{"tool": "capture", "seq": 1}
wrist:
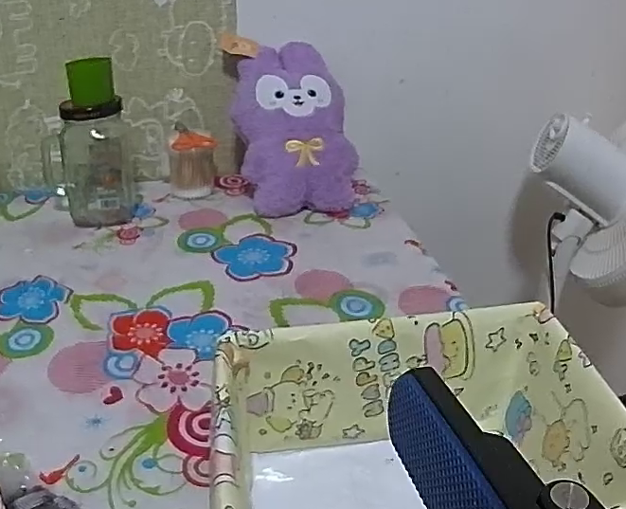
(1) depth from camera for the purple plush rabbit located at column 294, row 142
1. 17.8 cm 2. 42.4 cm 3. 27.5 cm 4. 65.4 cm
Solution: 4. 65.4 cm
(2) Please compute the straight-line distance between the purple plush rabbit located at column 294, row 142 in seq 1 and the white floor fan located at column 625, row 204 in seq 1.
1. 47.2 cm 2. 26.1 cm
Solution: 1. 47.2 cm
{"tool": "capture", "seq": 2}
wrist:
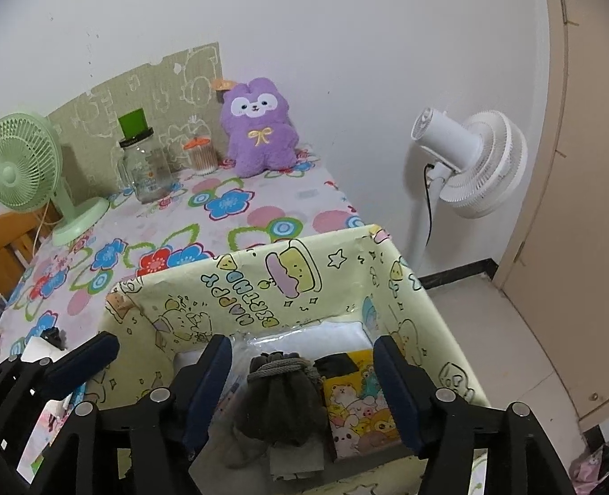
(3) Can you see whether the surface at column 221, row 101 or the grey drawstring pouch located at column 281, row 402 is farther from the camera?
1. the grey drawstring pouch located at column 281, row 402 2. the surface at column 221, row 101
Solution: 2. the surface at column 221, row 101
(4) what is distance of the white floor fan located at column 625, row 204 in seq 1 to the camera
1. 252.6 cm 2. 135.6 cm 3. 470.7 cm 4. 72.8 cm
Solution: 4. 72.8 cm
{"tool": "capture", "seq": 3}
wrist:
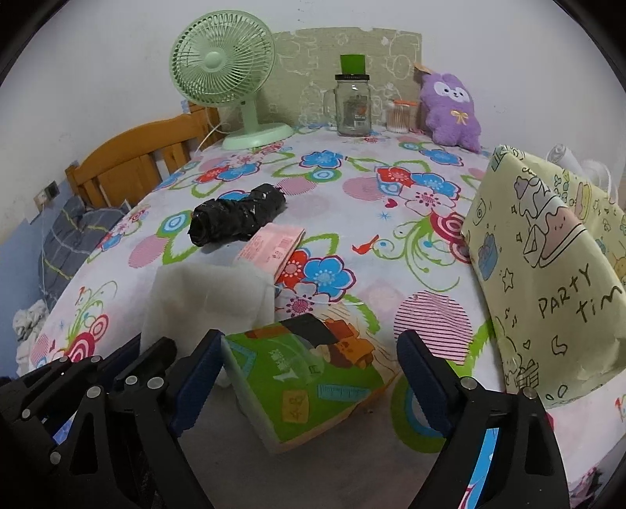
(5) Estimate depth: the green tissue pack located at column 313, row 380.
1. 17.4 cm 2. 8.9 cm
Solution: 2. 8.9 cm
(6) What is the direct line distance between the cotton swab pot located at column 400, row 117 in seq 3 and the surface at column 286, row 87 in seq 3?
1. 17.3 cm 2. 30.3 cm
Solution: 2. 30.3 cm
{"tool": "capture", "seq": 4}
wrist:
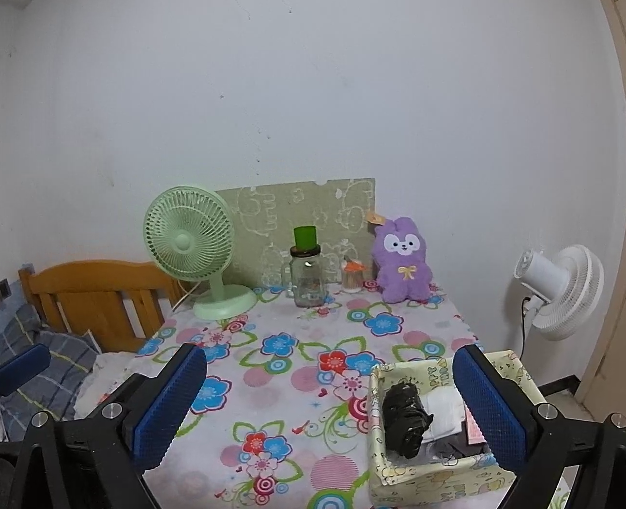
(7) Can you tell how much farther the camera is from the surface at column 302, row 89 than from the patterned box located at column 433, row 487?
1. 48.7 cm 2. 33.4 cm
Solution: 1. 48.7 cm
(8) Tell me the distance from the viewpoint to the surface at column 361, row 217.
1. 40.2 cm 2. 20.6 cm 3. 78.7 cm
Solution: 3. 78.7 cm
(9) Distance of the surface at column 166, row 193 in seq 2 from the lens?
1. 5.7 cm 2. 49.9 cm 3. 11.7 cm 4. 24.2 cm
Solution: 2. 49.9 cm
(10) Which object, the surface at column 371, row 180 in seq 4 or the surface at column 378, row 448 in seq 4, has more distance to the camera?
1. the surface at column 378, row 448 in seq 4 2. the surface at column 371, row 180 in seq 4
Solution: 2. the surface at column 371, row 180 in seq 4
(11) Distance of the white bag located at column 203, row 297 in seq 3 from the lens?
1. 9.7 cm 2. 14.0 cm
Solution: 2. 14.0 cm
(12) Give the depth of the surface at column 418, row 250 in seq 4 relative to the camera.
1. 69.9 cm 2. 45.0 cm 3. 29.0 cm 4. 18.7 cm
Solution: 1. 69.9 cm
